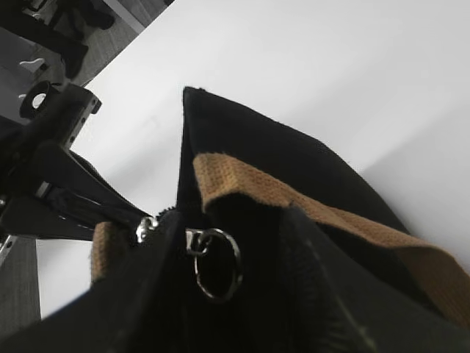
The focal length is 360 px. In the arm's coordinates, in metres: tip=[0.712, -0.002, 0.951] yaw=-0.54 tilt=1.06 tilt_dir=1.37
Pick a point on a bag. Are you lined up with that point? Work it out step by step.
Bag: at (338, 257)
Spot straight below the gripper: (359, 310)
Error right in the image ≈ 0.037 m (as if seen from straight overhead; perspective puts the point's pixel left of the landing spot)
Error up in the image ≈ -0.015 m (as if seen from straight overhead; perspective puts the point's pixel above the landing spot)
Image right, in the arm's axes = (cos(yaw), sin(yaw)) = (cos(-0.54), sin(-0.54)) = (0.858, -0.514)
Image up, in the arm's axes = (-sin(yaw), cos(yaw)) = (0.514, 0.858)
Move = error right × image right + error up × image up = 0.037 × (0.858, -0.514) + (-0.015) × (0.514, 0.858) = (0.024, -0.032) m
Goal = tip + move = (0.712, -0.002) + (0.024, -0.032) = (0.736, -0.034) m
Length of the move = √(0.024² + (-0.032)²) = 0.040 m
Lined up (within 0.02 m)? 0.040 ≥ 0.02, so no
